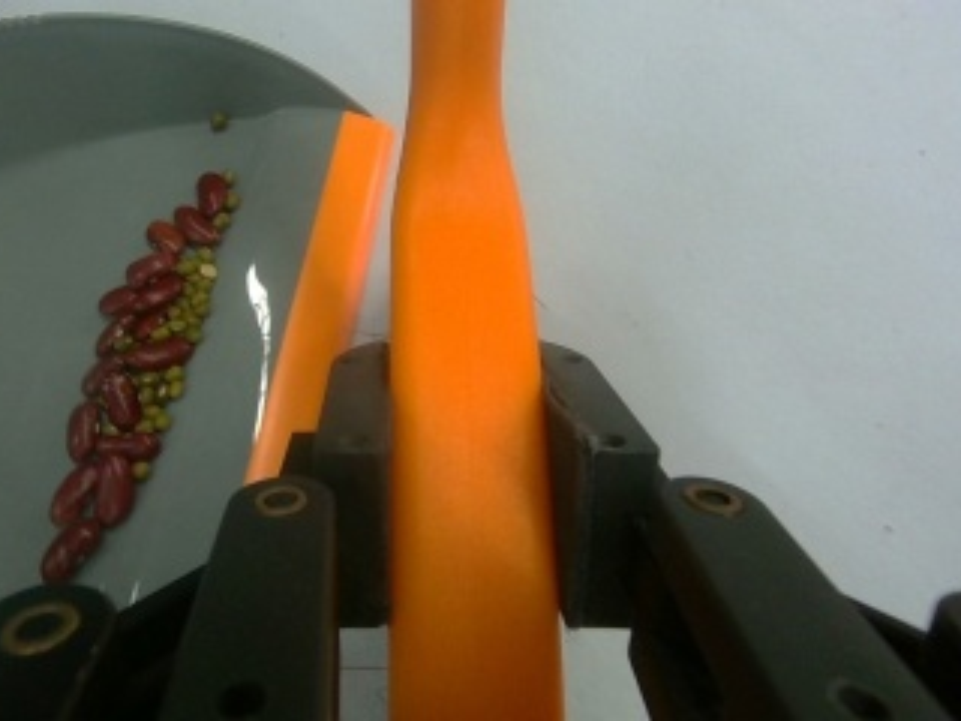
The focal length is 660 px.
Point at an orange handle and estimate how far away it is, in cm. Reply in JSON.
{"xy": [475, 671], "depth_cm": 7.7}
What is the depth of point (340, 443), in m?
0.079
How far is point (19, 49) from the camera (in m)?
0.178
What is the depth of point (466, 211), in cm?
10.5
